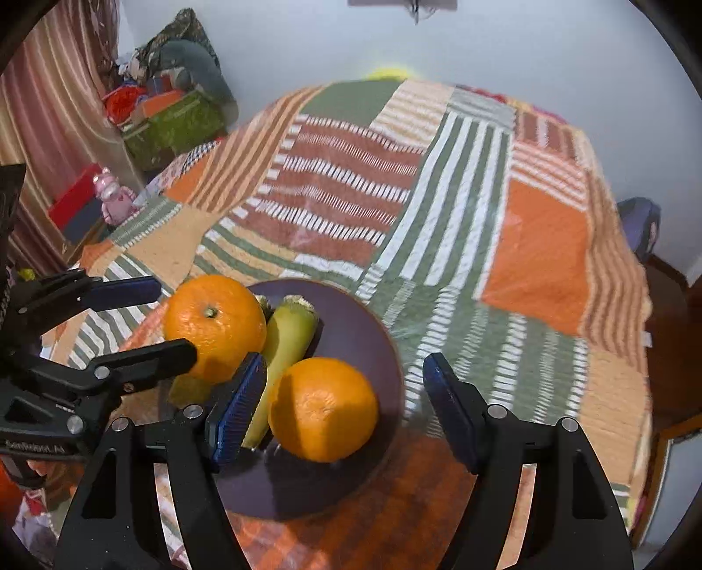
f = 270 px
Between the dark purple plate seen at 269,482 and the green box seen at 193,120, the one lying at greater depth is the green box.
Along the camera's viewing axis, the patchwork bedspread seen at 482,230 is 24.4 cm out.
